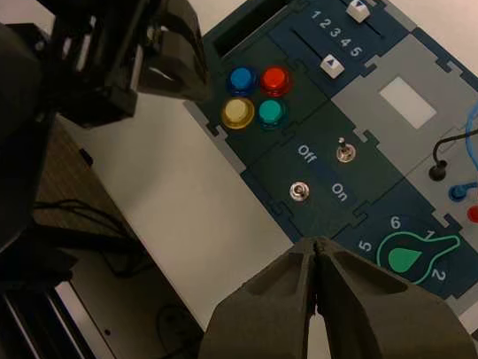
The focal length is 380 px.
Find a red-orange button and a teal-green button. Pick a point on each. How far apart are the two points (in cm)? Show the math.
Red-orange button: pixel (275, 78), depth ≈ 35.7 cm
Teal-green button: pixel (271, 107), depth ≈ 35.0 cm
Gap across the image ≈ 2.9 cm
Depth gap = 35.7 - 35.0 = 0.7 cm
Total distance = √(gap across the image² + depth gap²) = √(2.9² + 0.7²) = 3.0 cm
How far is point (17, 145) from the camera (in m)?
0.380
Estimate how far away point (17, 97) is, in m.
0.354
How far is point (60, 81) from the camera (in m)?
0.190
